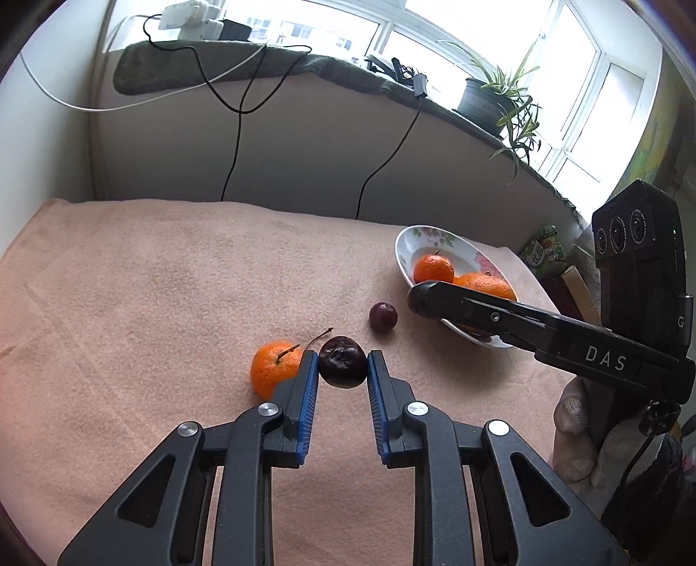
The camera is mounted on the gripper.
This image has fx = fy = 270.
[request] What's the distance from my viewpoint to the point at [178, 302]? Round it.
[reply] Looks like 17cm.
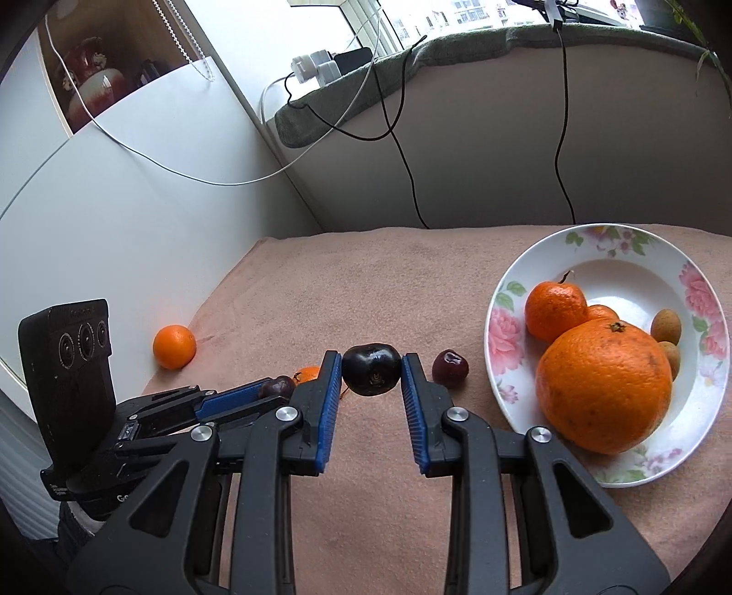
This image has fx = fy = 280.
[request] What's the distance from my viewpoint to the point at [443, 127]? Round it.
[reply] Looks like 32cm.
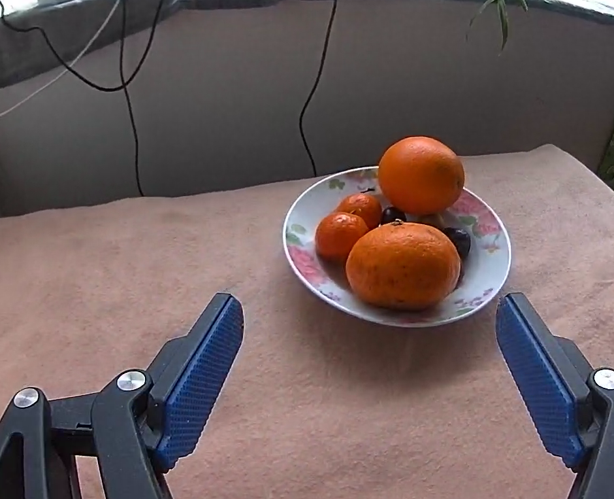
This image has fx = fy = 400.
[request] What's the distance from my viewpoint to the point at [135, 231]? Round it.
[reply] Looks like 35cm.
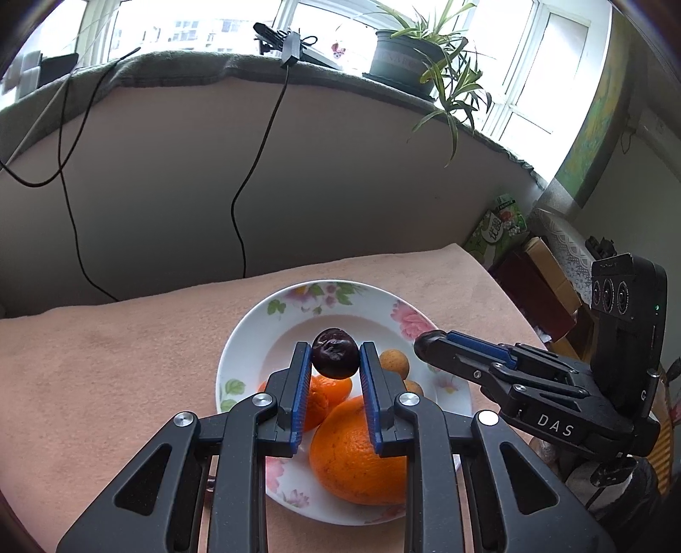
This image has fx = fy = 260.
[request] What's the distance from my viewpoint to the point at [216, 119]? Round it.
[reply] Looks like 22cm.
